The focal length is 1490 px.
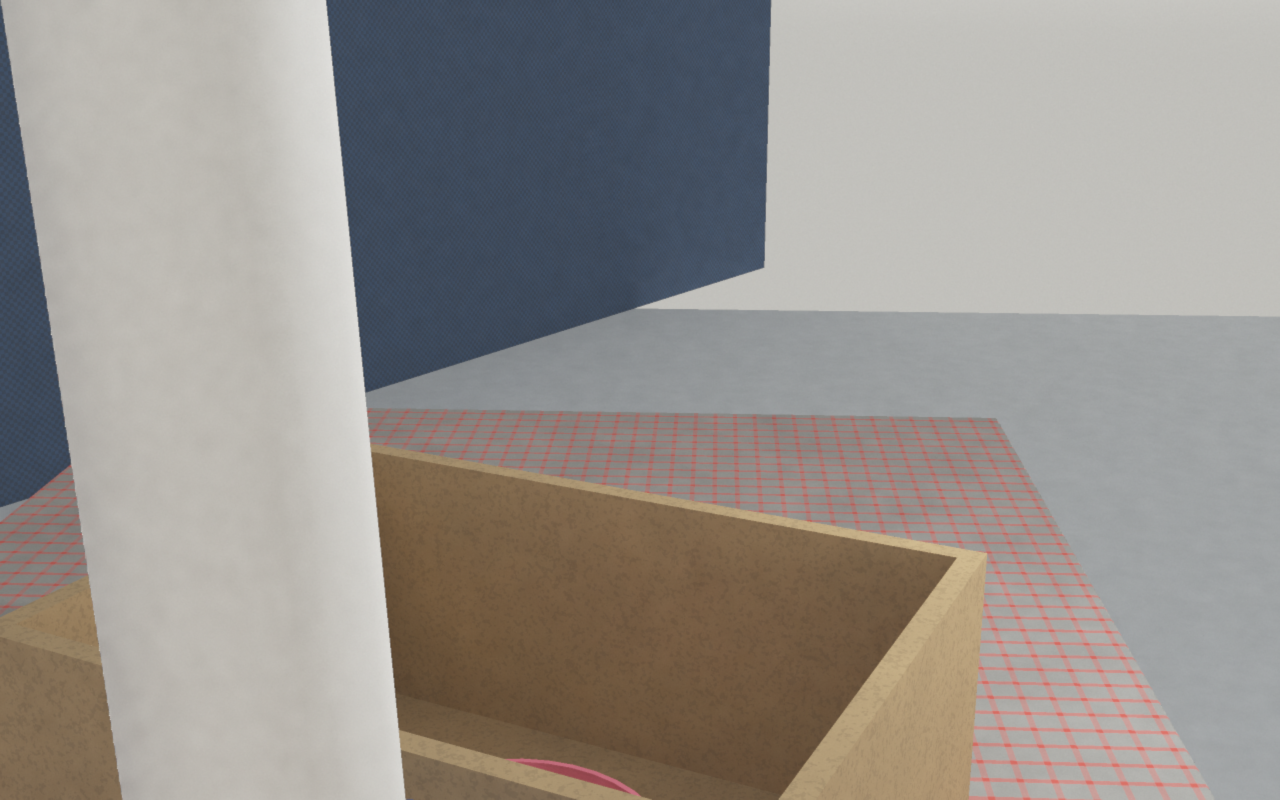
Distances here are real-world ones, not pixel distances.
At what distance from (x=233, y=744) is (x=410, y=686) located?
1.942 feet

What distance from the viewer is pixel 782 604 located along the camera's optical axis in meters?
0.828

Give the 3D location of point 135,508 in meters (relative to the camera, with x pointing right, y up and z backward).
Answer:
(-0.127, -0.027, -0.374)

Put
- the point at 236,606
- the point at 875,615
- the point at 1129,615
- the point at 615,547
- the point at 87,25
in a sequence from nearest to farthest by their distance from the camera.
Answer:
the point at 87,25 → the point at 236,606 → the point at 875,615 → the point at 615,547 → the point at 1129,615

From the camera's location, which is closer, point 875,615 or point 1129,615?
point 875,615

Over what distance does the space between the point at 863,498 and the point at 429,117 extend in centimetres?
318.3

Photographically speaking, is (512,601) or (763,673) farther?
(512,601)

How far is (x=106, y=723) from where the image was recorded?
2.191 feet

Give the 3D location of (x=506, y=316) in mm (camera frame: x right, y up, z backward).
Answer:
(-422, 264, -4696)

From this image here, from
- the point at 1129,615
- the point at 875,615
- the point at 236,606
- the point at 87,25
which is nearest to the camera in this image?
the point at 87,25

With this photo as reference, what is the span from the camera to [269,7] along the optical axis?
1.170ft

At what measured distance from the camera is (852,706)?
0.624m

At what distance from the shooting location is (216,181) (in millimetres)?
355

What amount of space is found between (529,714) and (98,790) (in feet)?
1.007

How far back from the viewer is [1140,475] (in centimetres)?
361.3

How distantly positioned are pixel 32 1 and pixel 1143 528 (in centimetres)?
322.2

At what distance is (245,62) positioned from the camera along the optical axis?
0.354 meters

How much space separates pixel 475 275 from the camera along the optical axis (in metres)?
4.546

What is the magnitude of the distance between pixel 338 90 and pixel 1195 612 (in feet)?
8.242

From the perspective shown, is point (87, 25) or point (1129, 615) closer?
point (87, 25)

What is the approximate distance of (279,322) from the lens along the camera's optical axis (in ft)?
1.215

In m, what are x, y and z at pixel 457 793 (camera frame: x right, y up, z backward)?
(-0.072, -0.154, -0.583)

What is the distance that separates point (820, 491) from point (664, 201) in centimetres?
399.8
